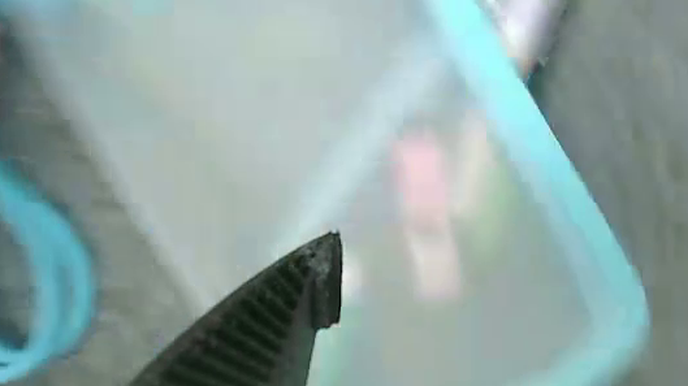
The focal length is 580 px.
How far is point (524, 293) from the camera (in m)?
0.230
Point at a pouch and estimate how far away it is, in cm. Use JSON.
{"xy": [355, 148], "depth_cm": 21.5}
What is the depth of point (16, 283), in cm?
20.0
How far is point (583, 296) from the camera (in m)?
0.234
